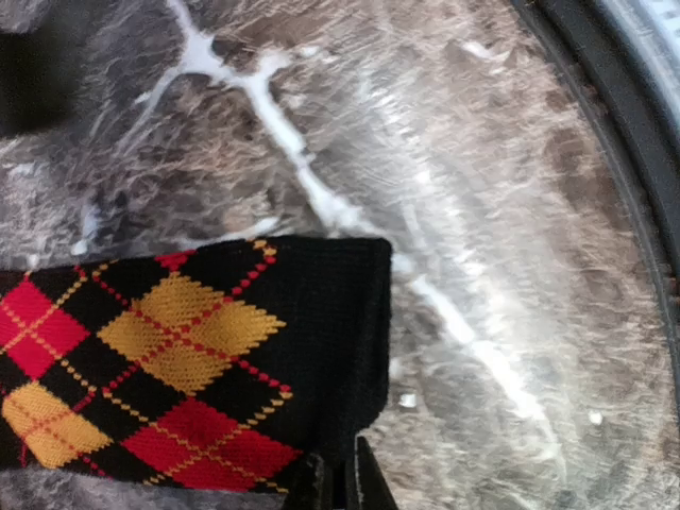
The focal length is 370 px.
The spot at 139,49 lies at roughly eleven centimetres from the camera.
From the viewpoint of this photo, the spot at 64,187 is ten centimetres away.
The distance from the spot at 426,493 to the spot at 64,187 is sixteen centimetres.
